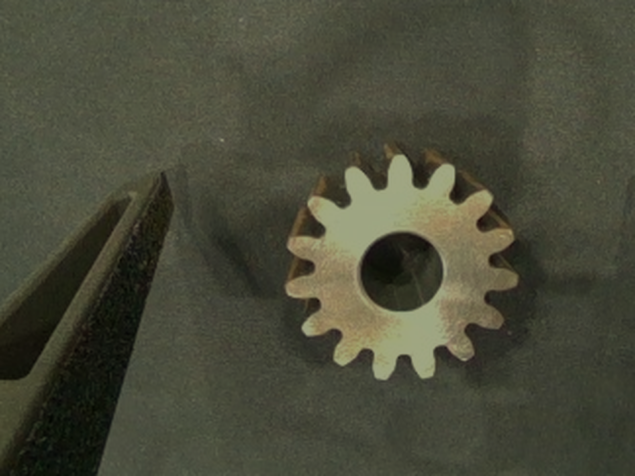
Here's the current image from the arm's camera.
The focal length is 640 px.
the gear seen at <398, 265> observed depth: 133 mm.
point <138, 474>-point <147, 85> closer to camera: Point <147, 85>.
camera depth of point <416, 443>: 150 mm.
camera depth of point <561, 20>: 124 mm.
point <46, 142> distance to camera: 135 mm.
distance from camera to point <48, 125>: 134 mm.
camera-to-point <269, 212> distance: 137 mm.
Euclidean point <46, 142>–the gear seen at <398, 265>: 78 mm.
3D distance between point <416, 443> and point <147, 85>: 100 mm.
